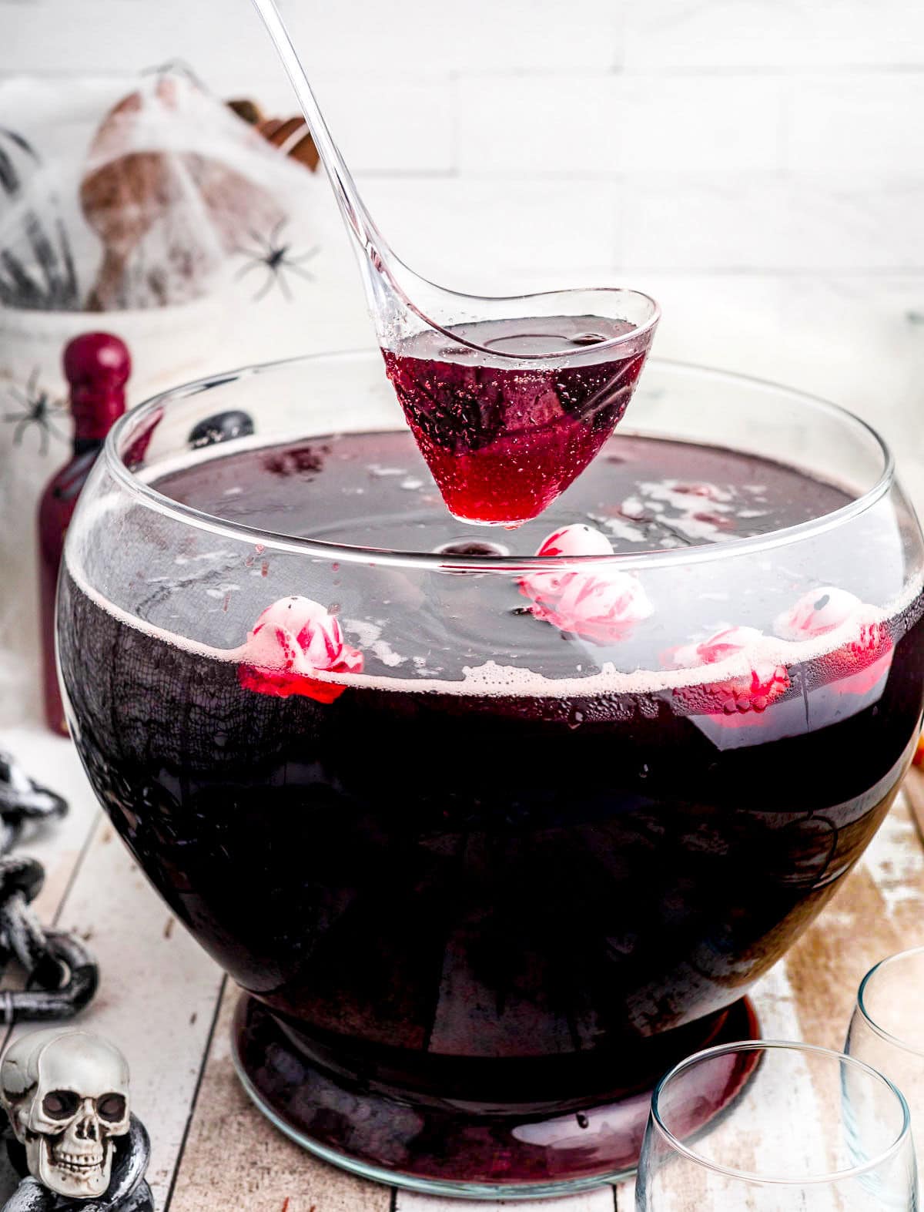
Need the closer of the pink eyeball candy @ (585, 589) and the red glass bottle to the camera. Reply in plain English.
The nearer one is the pink eyeball candy.
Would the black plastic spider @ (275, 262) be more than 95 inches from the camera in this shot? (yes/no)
No
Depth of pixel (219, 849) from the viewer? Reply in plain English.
I'd say 26.0 inches.
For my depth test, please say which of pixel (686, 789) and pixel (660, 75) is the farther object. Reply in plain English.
Probably pixel (660, 75).
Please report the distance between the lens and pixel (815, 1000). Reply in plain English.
Somewhere near 30.7 inches.
